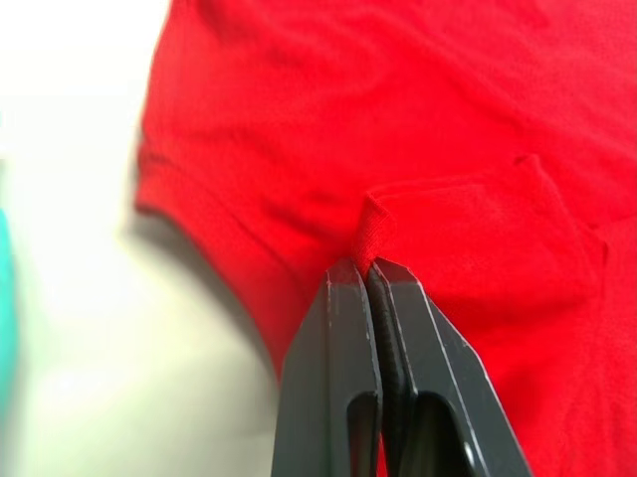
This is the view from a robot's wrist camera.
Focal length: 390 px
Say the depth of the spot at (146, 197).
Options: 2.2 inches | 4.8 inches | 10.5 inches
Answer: 4.8 inches
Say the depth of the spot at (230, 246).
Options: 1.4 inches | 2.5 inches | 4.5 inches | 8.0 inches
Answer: 4.5 inches
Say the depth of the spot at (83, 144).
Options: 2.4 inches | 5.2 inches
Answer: 5.2 inches
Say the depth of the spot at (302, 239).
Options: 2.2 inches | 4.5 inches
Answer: 4.5 inches
